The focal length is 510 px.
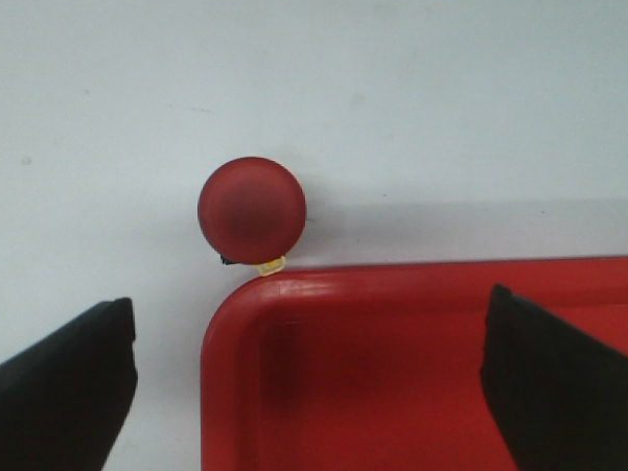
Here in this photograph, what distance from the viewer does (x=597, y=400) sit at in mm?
73

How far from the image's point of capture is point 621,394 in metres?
0.070

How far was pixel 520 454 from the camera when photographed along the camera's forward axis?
0.092 metres

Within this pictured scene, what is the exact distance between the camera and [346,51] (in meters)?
0.268

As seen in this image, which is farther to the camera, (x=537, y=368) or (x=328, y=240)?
(x=328, y=240)

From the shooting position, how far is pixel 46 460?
2.94 inches

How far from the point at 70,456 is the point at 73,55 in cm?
22.2

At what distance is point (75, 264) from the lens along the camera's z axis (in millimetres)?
241

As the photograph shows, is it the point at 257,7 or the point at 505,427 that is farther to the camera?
the point at 257,7

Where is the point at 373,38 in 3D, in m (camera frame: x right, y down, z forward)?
(0.032, -0.106, 0.271)

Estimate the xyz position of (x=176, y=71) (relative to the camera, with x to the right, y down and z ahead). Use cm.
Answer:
(-6.9, -8.2, 25.5)

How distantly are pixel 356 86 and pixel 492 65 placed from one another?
77 millimetres

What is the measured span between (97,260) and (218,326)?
0.234 feet

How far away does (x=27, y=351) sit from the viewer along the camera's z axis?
7.9 cm

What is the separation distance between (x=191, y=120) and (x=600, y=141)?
22.0 cm

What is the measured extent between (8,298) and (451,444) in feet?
0.726

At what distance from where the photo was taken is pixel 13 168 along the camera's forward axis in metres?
0.240

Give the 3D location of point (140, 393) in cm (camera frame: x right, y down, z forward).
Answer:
(-8.0, 7.3, 24.2)

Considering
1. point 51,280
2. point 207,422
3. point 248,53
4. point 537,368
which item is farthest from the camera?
point 248,53

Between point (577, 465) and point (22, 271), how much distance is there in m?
0.237

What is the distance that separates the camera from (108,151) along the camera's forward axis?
0.247 metres

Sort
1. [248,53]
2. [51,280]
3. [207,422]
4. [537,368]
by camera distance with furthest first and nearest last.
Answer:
[248,53] → [51,280] → [207,422] → [537,368]

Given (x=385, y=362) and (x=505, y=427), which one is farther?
(x=385, y=362)
